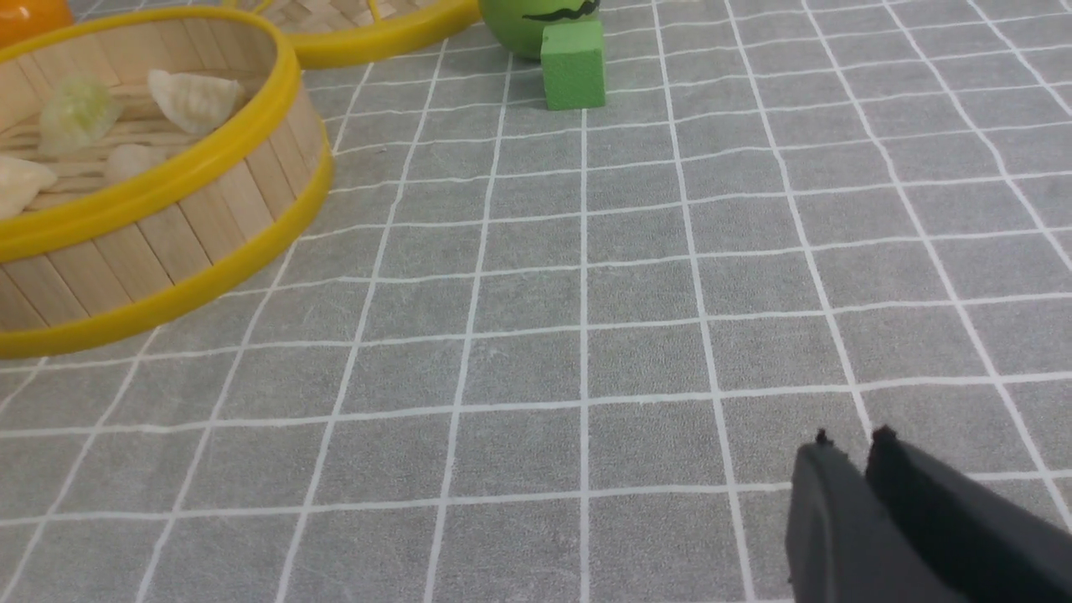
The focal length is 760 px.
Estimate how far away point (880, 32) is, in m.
0.465
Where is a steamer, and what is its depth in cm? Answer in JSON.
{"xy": [160, 243], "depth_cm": 33.1}
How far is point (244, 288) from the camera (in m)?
0.361
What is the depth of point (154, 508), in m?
0.275
